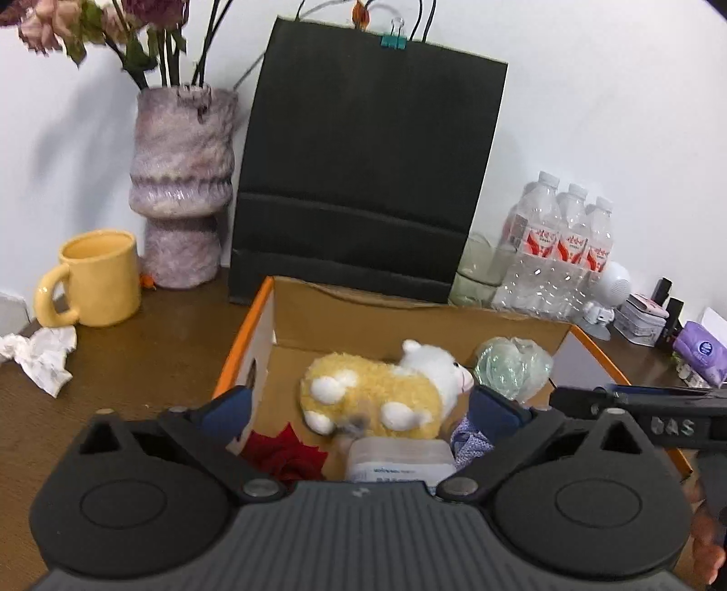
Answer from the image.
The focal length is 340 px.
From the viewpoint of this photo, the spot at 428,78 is 28.8 cm away.
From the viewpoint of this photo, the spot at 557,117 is 39.8 cm away.
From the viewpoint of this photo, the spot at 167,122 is 27.0 cm away.
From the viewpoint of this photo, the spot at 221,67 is 34.7 cm away.
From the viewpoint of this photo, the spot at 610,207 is 42.9 cm away.
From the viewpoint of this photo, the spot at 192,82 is 26.6 cm away.
